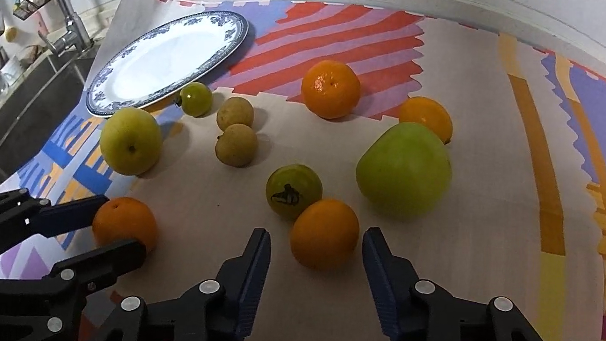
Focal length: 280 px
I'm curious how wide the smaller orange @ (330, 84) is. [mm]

roughly 41 millimeters

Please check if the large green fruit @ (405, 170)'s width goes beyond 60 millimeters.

No.

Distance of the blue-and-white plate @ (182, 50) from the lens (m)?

About 0.29 meters from the camera.

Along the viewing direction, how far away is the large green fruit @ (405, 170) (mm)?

Around 119 millimeters.

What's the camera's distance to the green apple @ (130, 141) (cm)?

15 centimeters.

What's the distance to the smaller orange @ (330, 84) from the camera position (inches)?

Its depth is about 7 inches.

